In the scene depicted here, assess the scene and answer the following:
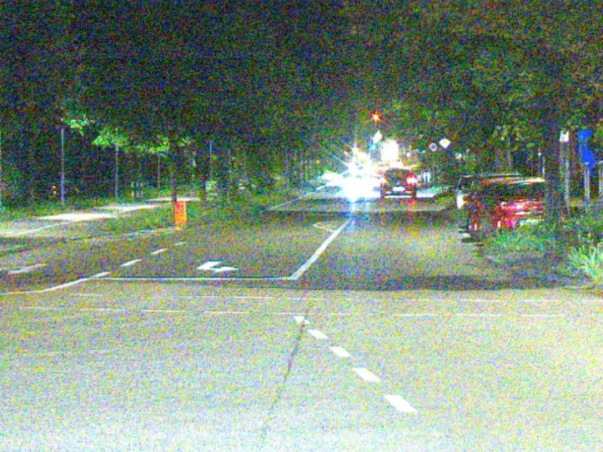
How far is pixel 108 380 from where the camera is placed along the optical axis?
69.9 ft

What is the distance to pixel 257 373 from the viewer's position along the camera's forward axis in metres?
22.2

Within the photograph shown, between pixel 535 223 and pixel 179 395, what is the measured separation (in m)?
42.3

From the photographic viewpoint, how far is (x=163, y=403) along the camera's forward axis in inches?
747

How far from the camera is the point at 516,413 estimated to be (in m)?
18.7

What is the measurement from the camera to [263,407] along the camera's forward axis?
62.0 feet

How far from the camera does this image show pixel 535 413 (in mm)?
18720

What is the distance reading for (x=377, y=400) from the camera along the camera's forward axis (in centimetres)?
1973

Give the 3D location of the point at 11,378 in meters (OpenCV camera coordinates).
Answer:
(-2.15, 1.12, 21.16)

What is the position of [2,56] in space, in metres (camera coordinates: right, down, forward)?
(-6.99, -3.93, 66.75)

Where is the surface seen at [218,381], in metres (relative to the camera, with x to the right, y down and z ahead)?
(-0.62, 1.15, 21.27)

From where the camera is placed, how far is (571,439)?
1687 cm

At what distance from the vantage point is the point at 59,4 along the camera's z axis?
231 ft
